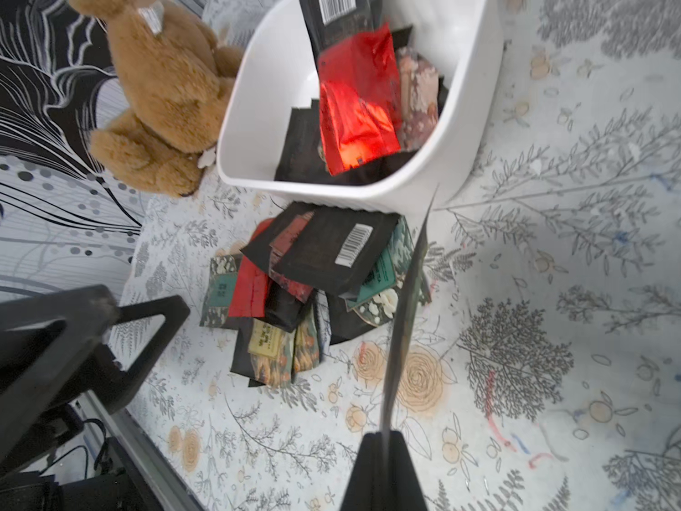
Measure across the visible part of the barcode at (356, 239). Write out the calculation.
Physical size ≈ 3.6 cm
Edge pixels: (341, 265), (365, 225)
Apparent size = √((365 - 341)² + (265 - 225)²) = 47 px
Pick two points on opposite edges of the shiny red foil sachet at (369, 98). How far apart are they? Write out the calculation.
Physical size ≈ 5.3 cm
Edge pixels: (320, 102), (400, 97)
Apparent size = √((400 - 320)² + (102 - 97)²) = 80 px
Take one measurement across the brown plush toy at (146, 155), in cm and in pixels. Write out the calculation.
Physical size ≈ 7.7 cm
Edge pixels: (128, 185), (158, 138)
Apparent size = √((158 - 128)² + (185 - 138)²) = 56 px
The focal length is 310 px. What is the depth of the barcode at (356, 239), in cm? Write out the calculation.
Distance = focal length · physical size / apparent size = 310 · 3.6 / 47 = 23.7 cm
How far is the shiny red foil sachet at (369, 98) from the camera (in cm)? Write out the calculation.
Distance = focal length · physical size / apparent size = 310 · 5.3 / 80 = 20.5 cm
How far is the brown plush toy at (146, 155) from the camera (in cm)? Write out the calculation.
Distance = focal length · physical size / apparent size = 310 · 7.7 / 56 = 42.6 cm
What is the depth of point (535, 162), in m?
0.18
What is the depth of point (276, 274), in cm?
25.6
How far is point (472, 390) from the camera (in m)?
0.18
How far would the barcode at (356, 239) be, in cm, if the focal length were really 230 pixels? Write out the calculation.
Distance = focal length · physical size / apparent size = 230 · 3.6 / 47 = 17.6 cm
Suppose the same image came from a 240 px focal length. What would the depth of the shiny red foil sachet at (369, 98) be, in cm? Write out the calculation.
Distance = focal length · physical size / apparent size = 240 · 5.3 / 80 = 15.9 cm
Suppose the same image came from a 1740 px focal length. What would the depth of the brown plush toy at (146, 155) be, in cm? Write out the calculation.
Distance = focal length · physical size / apparent size = 1740 · 7.7 / 56 = 239.2 cm
